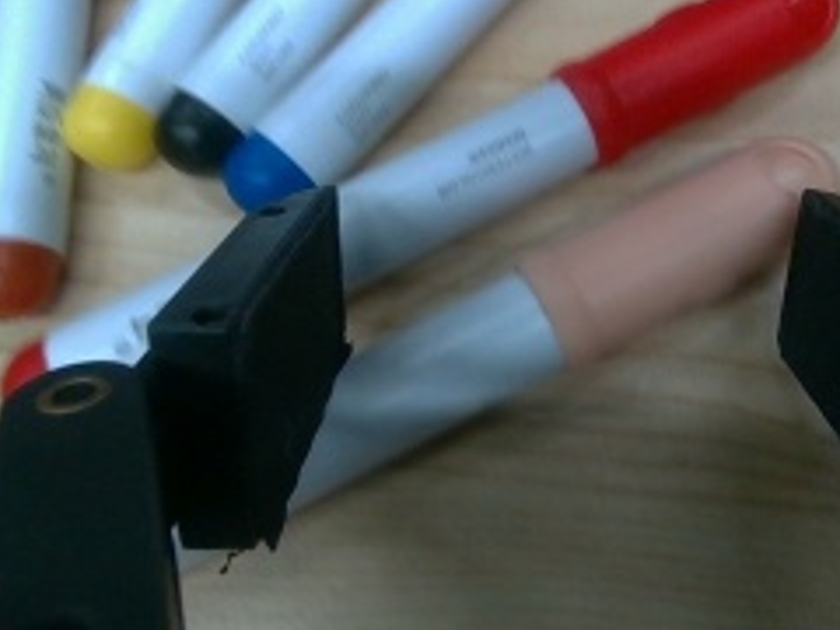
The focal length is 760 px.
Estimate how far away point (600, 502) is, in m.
0.10
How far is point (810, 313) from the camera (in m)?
0.09
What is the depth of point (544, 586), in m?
0.10
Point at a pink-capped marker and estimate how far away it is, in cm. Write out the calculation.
Pixel: (624, 271)
Endpoints: (525, 260), (576, 363)
Apparent span = sqrt((576 - 525)^2 + (363 - 260)^2) = 115 px
True span: about 1.6 cm
Distance = focal length * true span / apparent span = 760 * 1.6 / 115 = 10.6 cm
